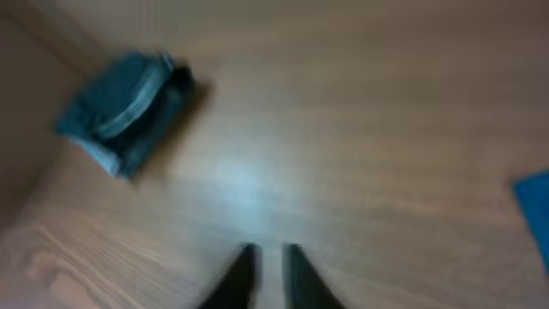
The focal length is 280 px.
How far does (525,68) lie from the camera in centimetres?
33.3

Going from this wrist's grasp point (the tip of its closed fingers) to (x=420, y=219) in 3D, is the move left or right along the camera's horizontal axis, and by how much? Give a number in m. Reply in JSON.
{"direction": "right", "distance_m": 0.166}

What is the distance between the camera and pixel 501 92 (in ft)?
1.09

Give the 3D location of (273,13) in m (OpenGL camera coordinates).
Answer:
(0.003, 0.300, -0.593)

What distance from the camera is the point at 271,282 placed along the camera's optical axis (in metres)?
0.35

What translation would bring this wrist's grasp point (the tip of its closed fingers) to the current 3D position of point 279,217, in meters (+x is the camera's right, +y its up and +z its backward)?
(0.010, -0.054, -0.291)

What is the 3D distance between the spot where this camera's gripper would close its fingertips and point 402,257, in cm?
25.8

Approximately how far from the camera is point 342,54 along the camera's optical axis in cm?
47.9

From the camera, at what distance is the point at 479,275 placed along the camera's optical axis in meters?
0.26

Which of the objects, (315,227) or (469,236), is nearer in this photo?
(469,236)

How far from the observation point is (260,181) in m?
0.43

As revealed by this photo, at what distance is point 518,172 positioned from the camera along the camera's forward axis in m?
0.29

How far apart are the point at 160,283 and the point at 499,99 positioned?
522 mm

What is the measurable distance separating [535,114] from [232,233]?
0.40 meters

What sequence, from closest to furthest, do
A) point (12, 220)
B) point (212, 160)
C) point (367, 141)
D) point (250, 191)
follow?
1. point (367, 141)
2. point (250, 191)
3. point (212, 160)
4. point (12, 220)

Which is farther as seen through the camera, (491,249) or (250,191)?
(250,191)

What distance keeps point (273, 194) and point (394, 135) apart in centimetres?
18.5

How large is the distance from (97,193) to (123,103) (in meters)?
0.22

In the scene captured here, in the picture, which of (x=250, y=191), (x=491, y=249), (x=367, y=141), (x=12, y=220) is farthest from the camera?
(x=12, y=220)

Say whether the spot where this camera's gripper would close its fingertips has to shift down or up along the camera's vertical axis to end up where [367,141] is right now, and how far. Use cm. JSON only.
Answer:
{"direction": "up", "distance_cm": 5.2}

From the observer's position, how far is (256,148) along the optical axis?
1.526ft

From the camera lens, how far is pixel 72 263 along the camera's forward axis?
535 mm

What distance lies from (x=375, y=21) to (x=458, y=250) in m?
0.39

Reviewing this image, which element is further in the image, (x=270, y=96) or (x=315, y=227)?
(x=270, y=96)

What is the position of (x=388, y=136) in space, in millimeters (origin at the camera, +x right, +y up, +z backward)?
(155, 22, -370)

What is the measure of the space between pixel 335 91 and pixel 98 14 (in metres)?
0.72

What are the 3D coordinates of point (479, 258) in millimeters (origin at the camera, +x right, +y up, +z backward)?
(203, -103, -268)
